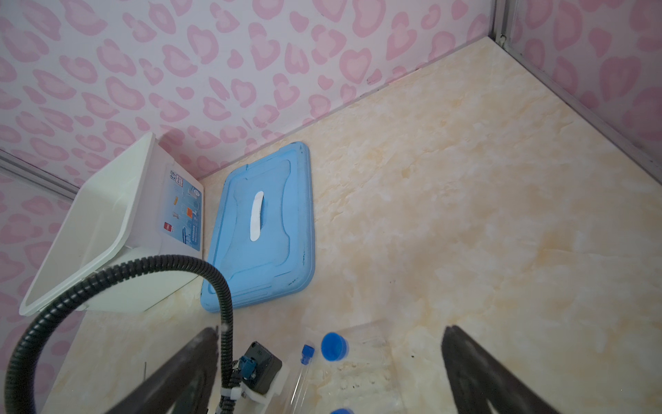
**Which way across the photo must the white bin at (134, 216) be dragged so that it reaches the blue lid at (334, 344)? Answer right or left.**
right

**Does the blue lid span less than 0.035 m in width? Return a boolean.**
true

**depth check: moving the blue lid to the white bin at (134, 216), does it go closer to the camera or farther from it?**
farther

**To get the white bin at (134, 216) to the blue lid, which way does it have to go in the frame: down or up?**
down

